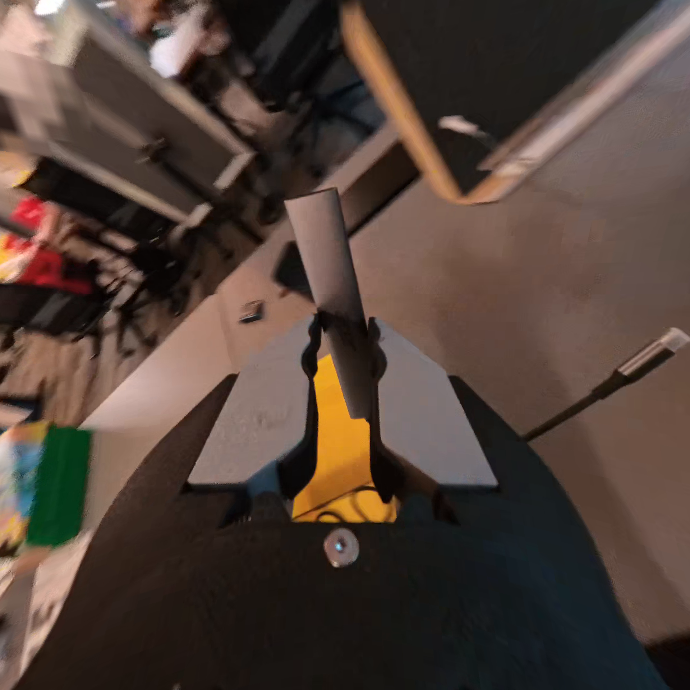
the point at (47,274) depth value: 183cm.
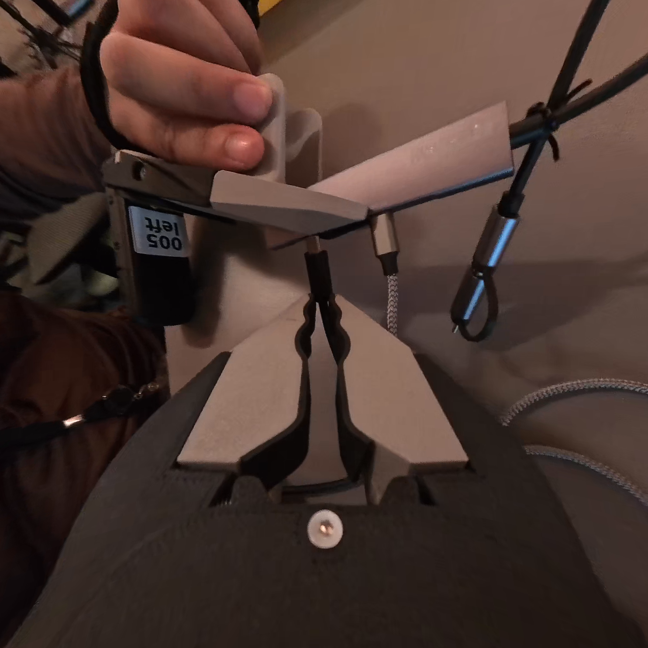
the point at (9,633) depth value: 23cm.
